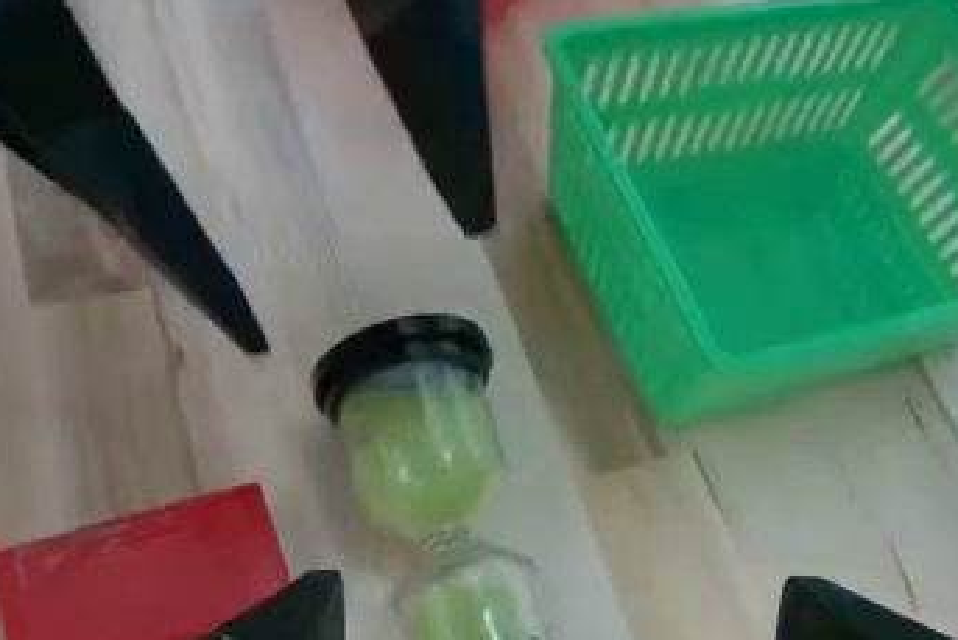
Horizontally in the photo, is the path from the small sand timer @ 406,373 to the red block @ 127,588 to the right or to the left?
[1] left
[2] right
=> [1] left
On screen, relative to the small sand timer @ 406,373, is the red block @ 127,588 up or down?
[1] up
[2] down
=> [2] down
